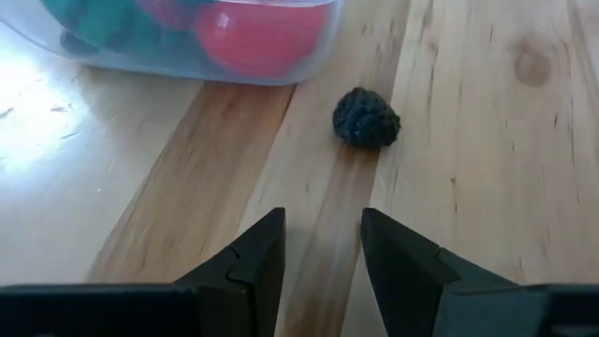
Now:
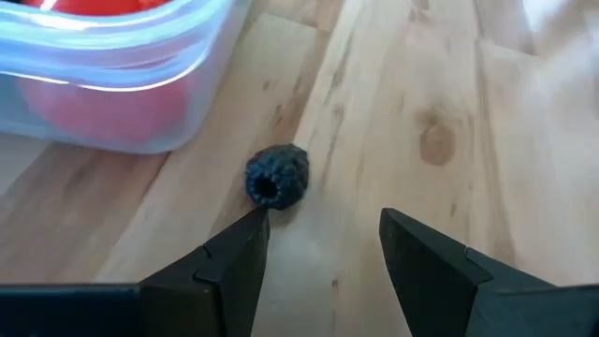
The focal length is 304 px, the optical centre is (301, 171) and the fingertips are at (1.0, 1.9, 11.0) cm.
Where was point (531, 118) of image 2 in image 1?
out of view
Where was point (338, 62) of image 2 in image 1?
[426, 3]
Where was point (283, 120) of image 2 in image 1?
[383, 58]
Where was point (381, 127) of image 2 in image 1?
[474, 58]
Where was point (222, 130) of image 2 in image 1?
[334, 67]
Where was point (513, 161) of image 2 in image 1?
out of view
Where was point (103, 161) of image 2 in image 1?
[244, 95]
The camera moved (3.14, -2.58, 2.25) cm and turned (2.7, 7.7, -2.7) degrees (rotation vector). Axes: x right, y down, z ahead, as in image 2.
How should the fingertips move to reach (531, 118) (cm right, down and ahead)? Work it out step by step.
In image 1: out of view, so can't triangulate
Estimated depth ≈ 16.6 cm
Right of the camera ≈ 12.7 cm
Down from the camera ≈ -3.0 cm
From the fingertips = (right, down, depth) - fingertips = (12.7, -3.0, 16.6) - (1.0, 1.9, 11.0) = (11.7, -4.9, 5.6) cm
Is that point where the fingertips would close? no
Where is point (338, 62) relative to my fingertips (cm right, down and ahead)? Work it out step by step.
In image 1: (426, 3)
Lens distortion: small
Corrected for the turn = (426, 3) rotated by (-2.7, -7.7, 2.7) degrees = (385, 33)
Disparity in x = 385 - 338 = 47 px
Pixels from centre = 385 - 301 = 84 px
Depth = (focal length * move right - pixels from centre * move ahead) / disparity = (304 * 3.14 - 84 * 2.25) / 47 = (954.56 - 189) / 47 = 765.56 / 47 = 16.3 cm
Right of the camera = (x - centre x) * depth / focal length = (338 - 301) * 16.3 / 304 = 2.0 cm
Down from the camera = (y - centre y) * depth / focal length = (62 - 171) * 16.3 / 304 = -5.8 cm
From the fingertips = (right, down, depth) - fingertips = (2.0, -5.8, 16.3) - (1.0, 1.9, 11.0) = (1.0, -7.7, 5.3) cm
Is that point where the fingertips would close? no
